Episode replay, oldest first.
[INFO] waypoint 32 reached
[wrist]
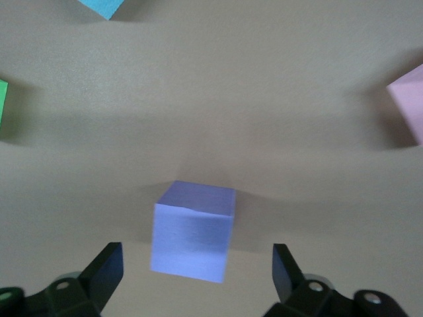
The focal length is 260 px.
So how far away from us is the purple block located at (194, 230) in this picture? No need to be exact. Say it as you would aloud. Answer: Twenty centimetres
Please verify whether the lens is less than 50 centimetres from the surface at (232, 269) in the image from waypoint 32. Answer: Yes
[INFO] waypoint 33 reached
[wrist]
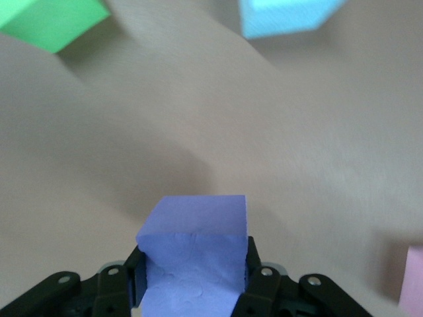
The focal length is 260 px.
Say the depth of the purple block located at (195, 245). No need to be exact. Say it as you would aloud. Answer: Thirteen centimetres
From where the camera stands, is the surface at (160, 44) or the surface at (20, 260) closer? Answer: The surface at (160, 44)
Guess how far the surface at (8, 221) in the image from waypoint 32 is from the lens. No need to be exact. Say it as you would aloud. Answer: Twenty-eight centimetres
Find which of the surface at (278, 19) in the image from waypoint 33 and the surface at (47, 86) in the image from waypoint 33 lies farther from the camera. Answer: The surface at (47, 86) in the image from waypoint 33
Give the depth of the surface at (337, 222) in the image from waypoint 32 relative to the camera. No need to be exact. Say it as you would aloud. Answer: Twenty-five centimetres
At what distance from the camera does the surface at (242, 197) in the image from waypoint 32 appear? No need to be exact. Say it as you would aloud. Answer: Twenty-five centimetres
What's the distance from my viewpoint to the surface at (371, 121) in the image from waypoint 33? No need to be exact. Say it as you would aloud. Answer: Twenty-three centimetres
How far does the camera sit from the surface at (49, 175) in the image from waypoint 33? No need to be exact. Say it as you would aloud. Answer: Twenty-five centimetres
